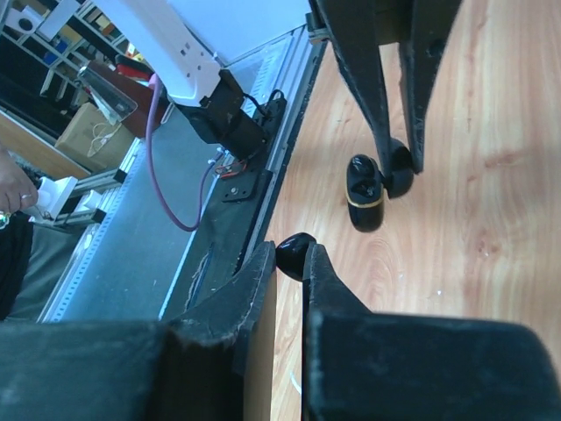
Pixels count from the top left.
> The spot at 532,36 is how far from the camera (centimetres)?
38.6cm
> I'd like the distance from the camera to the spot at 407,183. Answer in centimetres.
21.3cm
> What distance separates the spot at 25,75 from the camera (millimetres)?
3511mm
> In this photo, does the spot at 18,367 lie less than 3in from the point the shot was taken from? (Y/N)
Y
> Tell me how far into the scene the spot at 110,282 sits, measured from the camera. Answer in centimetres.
71.3cm
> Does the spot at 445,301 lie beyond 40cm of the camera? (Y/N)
N
